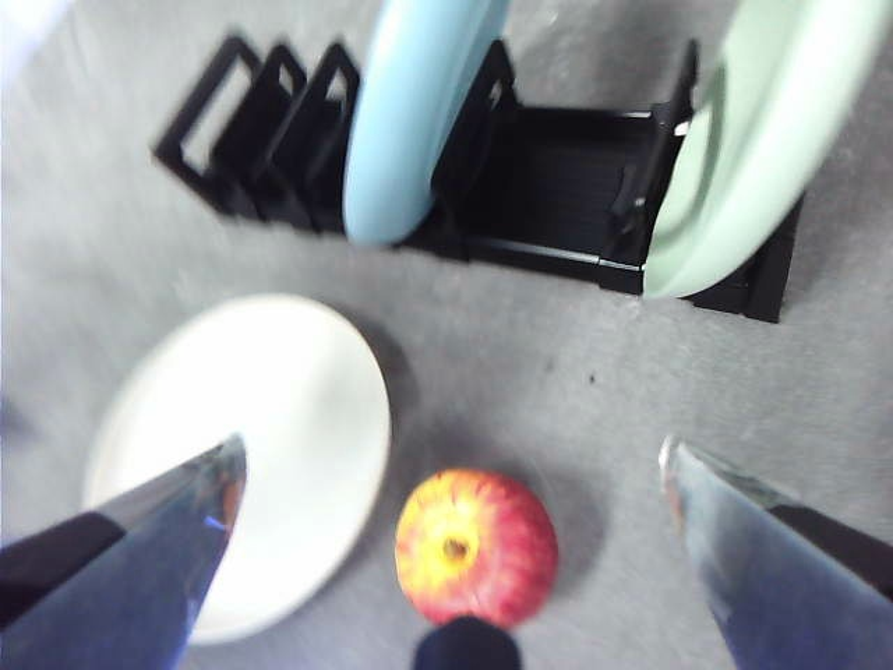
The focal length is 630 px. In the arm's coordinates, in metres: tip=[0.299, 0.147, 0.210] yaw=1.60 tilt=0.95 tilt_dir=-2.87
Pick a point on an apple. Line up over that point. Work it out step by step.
Apple: pixel (476, 552)
Where the gripper would land: (583, 596)
Offset right in the image ≈ -0.034 m
Offset up in the image ≈ 0.010 m
Image right, in the arm's axes = (cos(yaw), sin(yaw)) = (cos(1.60), sin(1.60)) = (-0.029, 1.000)
Image up, in the arm's axes = (-sin(yaw), cos(yaw)) = (-1.000, -0.029)
Move = offset right × image right + offset up × image up = -0.034 × (-0.029, 1.000) + 0.010 × (-1.000, -0.029) = (-0.009, -0.034) m
Goal = tip + move = (0.299, 0.147) + (-0.009, -0.034) = (0.290, 0.113) m
Distance to move = √((-0.009)² + (-0.034)²) = 0.035 m
Lined up to begin with (within 0.02 m)? 0.035 ≥ 0.02, so no
